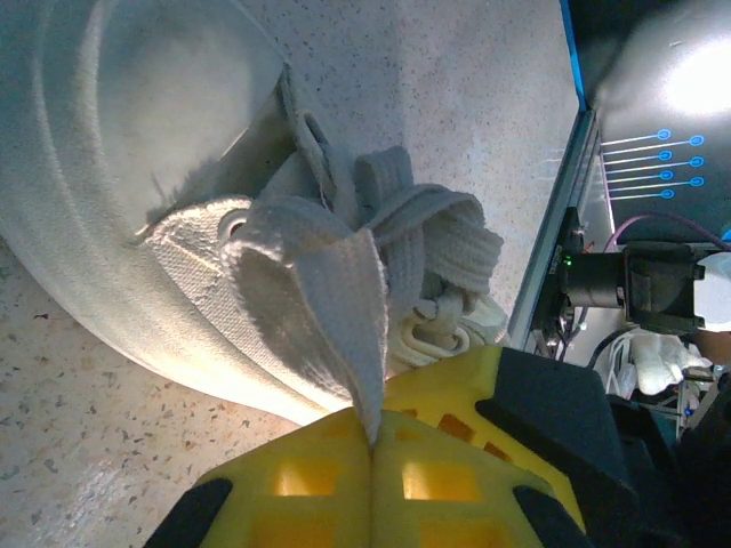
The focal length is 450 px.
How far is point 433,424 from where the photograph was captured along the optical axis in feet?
0.385

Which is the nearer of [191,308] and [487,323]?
[191,308]

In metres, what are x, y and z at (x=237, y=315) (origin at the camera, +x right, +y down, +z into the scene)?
(-0.036, 0.012, 0.125)

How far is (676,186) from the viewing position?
2.245ft

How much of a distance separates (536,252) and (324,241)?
41.3 cm

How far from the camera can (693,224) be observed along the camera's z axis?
706 mm

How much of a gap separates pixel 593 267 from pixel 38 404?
0.488 m

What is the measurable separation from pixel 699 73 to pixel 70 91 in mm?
731

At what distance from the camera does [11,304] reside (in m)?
0.118

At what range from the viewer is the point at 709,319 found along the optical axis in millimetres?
394

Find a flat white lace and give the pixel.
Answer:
[331, 308]

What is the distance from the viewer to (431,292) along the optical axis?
137mm

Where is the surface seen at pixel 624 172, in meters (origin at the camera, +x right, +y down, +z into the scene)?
(0.417, -0.162, 0.711)

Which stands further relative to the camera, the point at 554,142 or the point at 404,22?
the point at 554,142

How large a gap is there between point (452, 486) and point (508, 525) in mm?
18

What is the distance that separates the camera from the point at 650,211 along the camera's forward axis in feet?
2.395

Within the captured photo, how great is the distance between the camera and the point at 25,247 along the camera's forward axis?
108 millimetres

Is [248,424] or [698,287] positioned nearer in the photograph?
[248,424]
